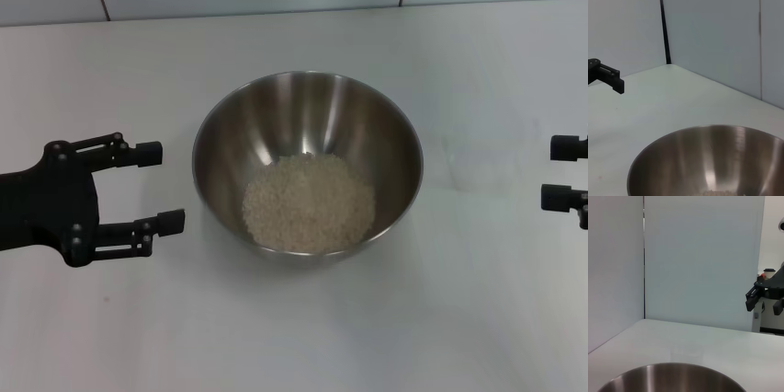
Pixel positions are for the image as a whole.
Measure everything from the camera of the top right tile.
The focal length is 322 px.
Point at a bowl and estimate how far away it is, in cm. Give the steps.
Pixel: (719, 154)
Edges: (722, 125), (722, 190)
Apparent size = 190 - 125 = 65 px
Physical size ≈ 9.4 cm
Depth = focal length · physical size / apparent size = 322 · 9.4 / 65 = 46.6 cm
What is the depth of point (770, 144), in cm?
44.5
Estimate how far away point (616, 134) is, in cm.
67.8
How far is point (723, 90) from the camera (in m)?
0.833
